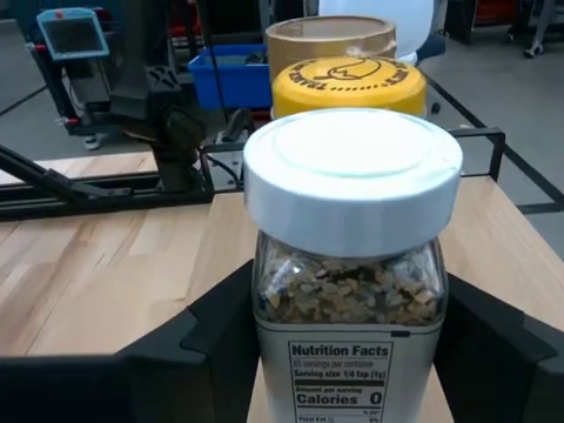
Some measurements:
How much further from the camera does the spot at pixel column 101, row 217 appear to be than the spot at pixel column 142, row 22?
4.1 inches
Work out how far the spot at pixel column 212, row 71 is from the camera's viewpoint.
71.8 inches
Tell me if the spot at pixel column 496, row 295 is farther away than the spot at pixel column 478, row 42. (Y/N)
N
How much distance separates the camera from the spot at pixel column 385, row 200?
2.6 inches
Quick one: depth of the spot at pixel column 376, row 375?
3.4 inches
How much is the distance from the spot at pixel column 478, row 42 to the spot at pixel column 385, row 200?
184.6 inches
